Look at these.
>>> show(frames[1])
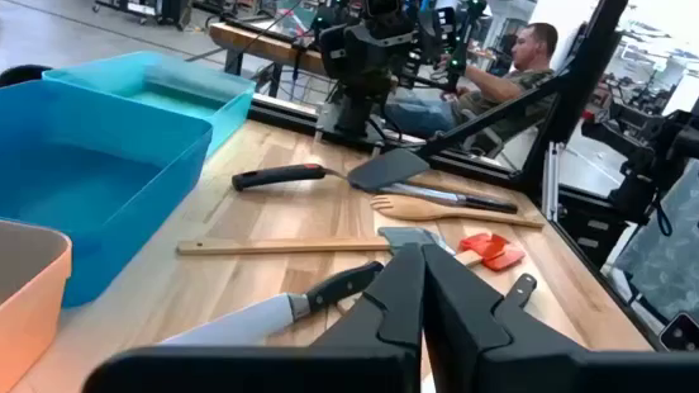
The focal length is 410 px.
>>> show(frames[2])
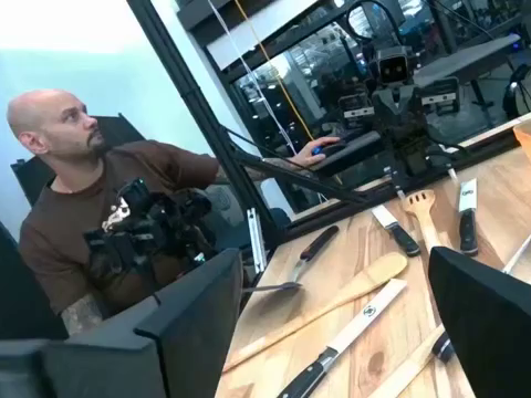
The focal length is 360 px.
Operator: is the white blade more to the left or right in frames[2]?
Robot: Right.
